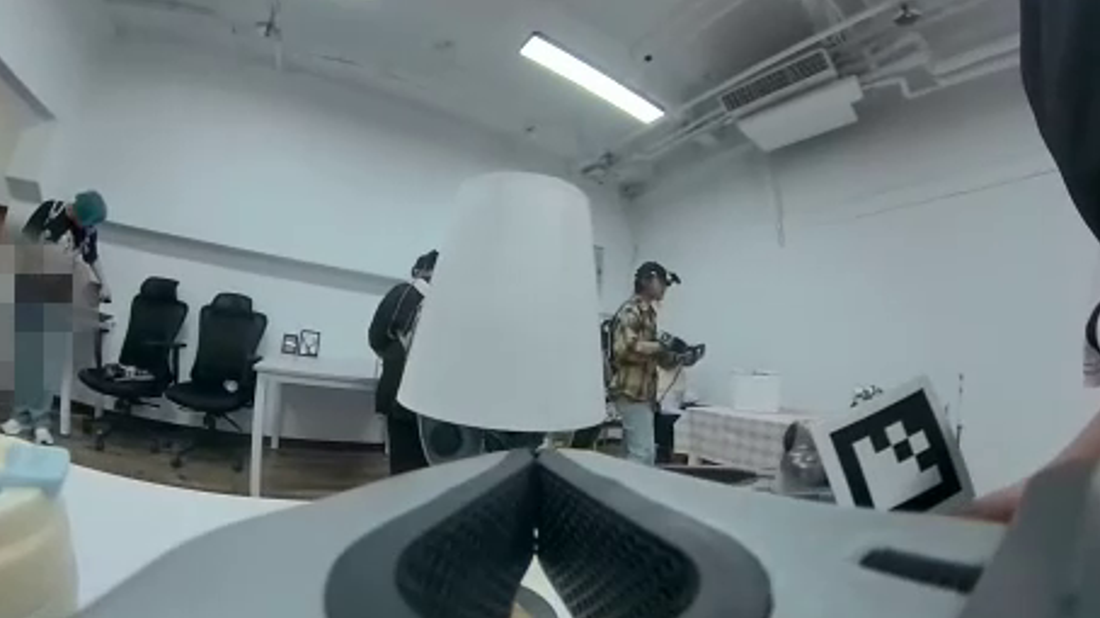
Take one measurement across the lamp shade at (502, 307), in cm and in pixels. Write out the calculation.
Actual span ≈ 17.1 cm
Endpoints: (502, 173), (502, 430)
Span in pixels = 430 - 173 = 257 px
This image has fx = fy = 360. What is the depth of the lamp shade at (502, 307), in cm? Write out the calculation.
Depth = focal length · actual span / span in pixels = 360 · 17.1 / 257 = 24.0 cm
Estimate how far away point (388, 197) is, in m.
2.953
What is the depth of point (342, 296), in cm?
276.3
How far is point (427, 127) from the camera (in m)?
3.156
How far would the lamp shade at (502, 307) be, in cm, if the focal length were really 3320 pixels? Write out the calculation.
Depth = focal length · actual span / span in pixels = 3320 · 17.1 / 257 = 220.9 cm
